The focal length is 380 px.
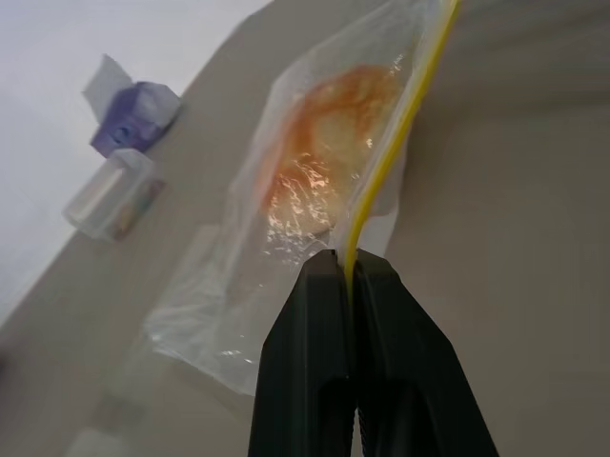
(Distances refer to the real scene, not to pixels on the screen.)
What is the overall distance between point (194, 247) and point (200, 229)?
0.71 inches

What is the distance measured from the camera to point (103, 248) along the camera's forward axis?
438mm

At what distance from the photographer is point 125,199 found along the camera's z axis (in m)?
0.412

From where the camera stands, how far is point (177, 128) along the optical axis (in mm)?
557

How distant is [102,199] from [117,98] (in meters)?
0.198

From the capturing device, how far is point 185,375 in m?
0.192

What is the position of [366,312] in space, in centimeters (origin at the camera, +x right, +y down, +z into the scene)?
(1.2, 1.5, 7.0)

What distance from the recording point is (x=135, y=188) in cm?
41.6

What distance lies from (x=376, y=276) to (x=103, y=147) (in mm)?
639

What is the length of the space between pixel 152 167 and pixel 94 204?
107mm

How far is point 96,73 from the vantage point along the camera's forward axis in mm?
590

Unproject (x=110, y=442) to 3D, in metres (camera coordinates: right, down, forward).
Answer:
(-0.105, 0.115, 0.202)

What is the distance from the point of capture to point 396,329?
66 mm

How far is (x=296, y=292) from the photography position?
7.5cm

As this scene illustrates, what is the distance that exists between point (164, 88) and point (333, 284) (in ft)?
2.081

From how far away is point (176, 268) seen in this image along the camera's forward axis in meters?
0.275

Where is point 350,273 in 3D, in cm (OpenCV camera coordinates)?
(1.0, 0.9, 8.3)

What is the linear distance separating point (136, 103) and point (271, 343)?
1.979ft
